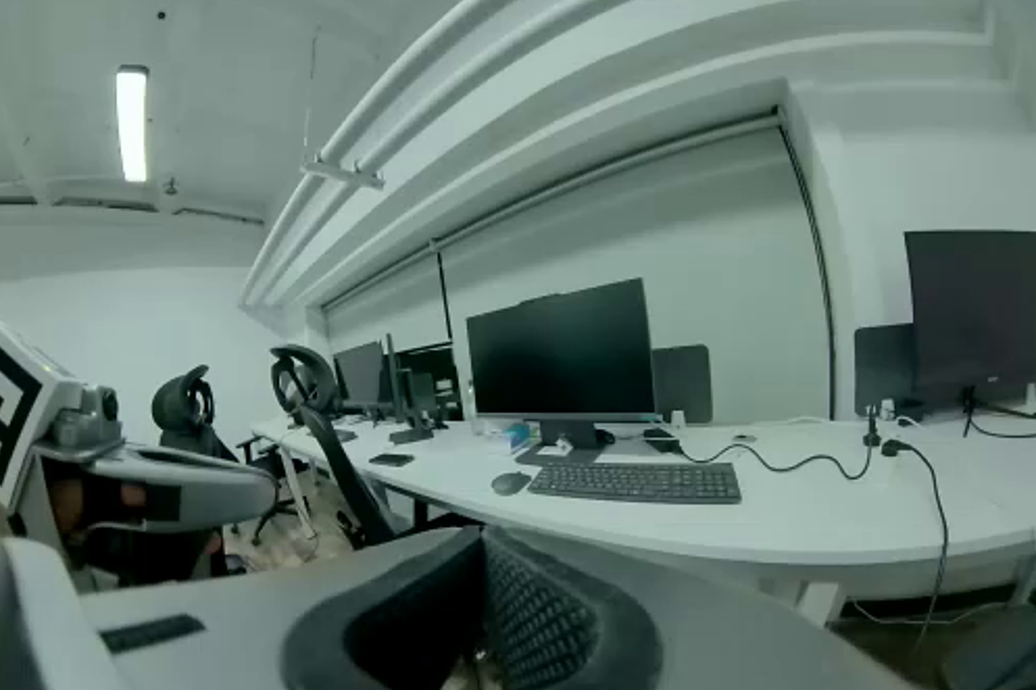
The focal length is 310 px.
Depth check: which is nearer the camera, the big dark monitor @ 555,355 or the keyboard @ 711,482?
The keyboard.
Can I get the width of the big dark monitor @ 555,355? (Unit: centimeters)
Approx. 31.8 centimeters.
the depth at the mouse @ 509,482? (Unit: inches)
Approx. 27.5 inches.
